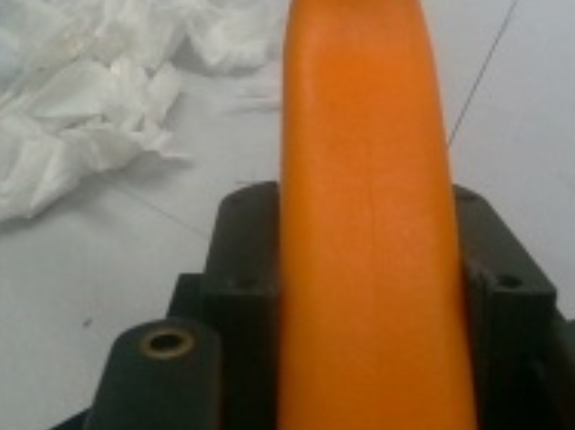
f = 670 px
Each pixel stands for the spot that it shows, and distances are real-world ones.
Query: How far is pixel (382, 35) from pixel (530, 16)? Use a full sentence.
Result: Measured in 3D, the distance from pixel (382, 35) to pixel (530, 16) is 0.234 metres.
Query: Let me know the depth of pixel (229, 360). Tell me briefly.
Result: Pixel (229, 360) has a depth from the camera of 0.078 metres.
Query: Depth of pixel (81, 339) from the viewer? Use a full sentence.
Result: Relative to the camera, pixel (81, 339) sits at a depth of 0.206 metres.
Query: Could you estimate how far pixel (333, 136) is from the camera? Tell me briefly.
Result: The camera sees pixel (333, 136) at a depth of 0.090 metres.
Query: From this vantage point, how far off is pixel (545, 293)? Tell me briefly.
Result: Measured from the camera, pixel (545, 293) is 0.074 metres away.
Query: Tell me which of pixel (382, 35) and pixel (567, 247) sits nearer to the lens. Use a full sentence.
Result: When pixel (382, 35) and pixel (567, 247) are compared by distance to the camera, the closer is pixel (382, 35).
